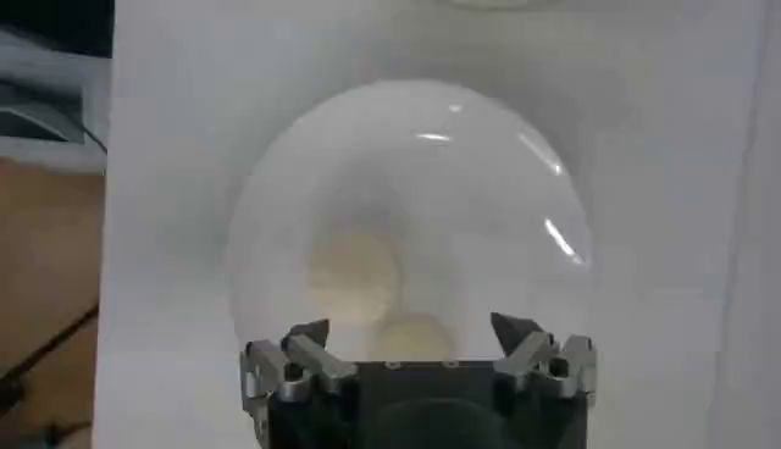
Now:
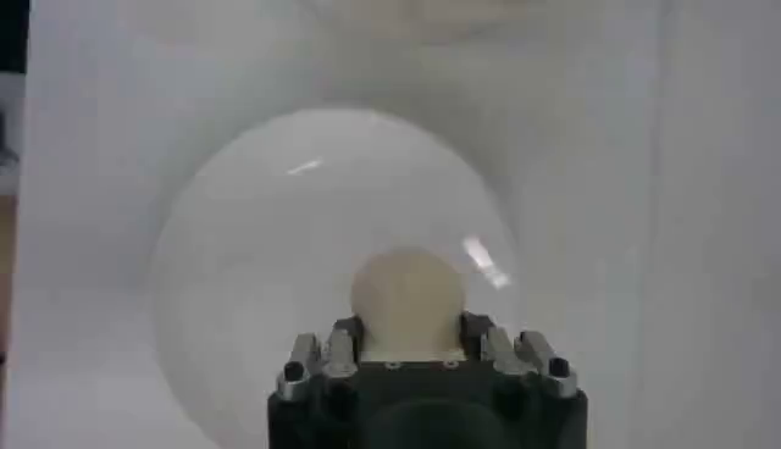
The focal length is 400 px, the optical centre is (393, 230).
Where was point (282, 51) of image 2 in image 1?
[359, 24]
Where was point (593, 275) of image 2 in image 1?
[676, 265]
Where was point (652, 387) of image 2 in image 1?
[737, 389]
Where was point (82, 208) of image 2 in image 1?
[167, 179]
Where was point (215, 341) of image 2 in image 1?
[288, 313]
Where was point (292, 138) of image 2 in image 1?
[368, 112]
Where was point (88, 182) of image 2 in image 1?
[173, 154]
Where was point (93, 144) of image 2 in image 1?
[178, 117]
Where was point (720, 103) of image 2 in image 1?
out of view
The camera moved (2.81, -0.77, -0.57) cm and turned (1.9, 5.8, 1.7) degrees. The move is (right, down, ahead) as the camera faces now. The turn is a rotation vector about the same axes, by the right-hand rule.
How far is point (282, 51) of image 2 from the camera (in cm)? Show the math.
In image 1: (359, 24)
Lens distortion: small
Corrected for the turn = (359, 24) rotated by (-1.9, -5.8, -1.7) degrees = (313, 39)
Disparity in x = 313 − 282 = 31 px
Pixels from centre = 313 − 393 = -80 px
Depth = (focal length × move right − pixels from centre × move ahead) / disparity = (400 × 2.81 − (-80) × (-0.57)) / 31 = (1124 − 45.6) / 31 = 1078.4 / 31 = 34.8 cm
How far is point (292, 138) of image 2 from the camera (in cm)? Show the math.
In image 1: (368, 112)
Lens distortion: small
Corrected for the turn = (368, 112) rotated by (-1.9, -5.8, -1.7) degrees = (324, 126)
Disparity in x = 324 − 292 = 32 px
Pixels from centre = 324 − 393 = -69 px
Depth = (focal length × move right − pixels from centre × move ahead) / disparity = (400 × 2.81 − (-69) × (-0.57)) / 32 = (1124 − 39.33) / 32 = 1084.67 / 32 = 33.9 cm
